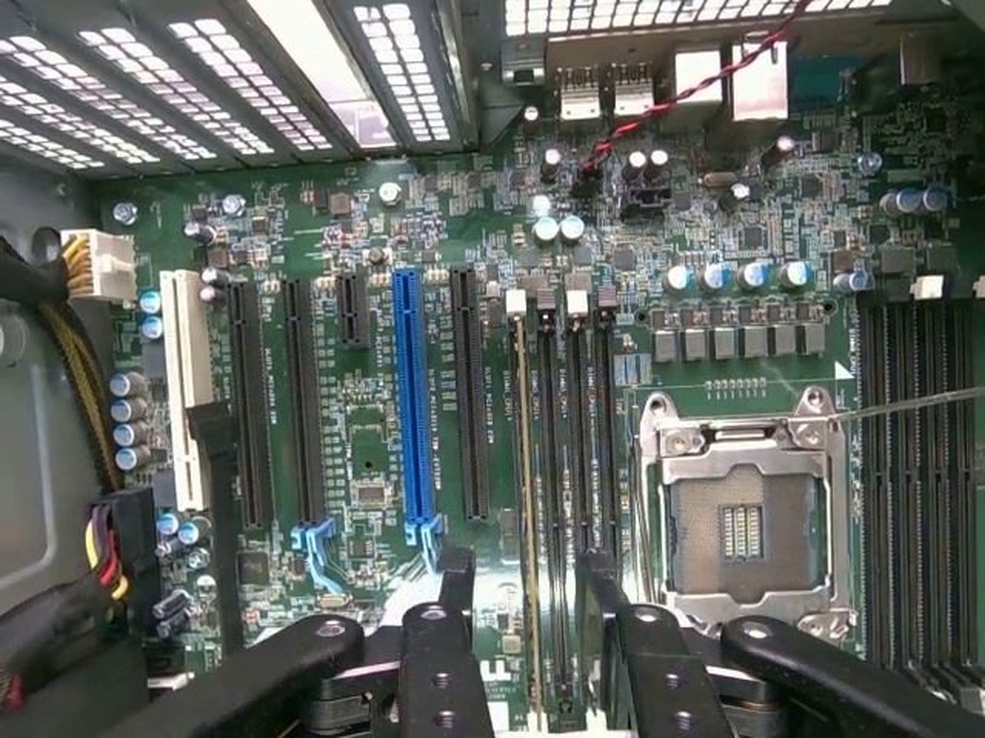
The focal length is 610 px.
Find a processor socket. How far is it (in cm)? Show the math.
Location: (741, 495)
Edges: (638, 520), (849, 514)
Size in pixels = √((849 - 638)² + (520 - 514)²) = 211 px
Physical size ≈ 7.6 cm
Depth = focal length × physical size / size in pixels = 610 × 7.6 / 211 = 22.0 cm
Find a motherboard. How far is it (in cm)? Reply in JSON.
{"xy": [514, 357], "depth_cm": 21.7}
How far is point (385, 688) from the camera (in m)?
0.091
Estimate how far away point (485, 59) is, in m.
0.188
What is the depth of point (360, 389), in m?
0.222
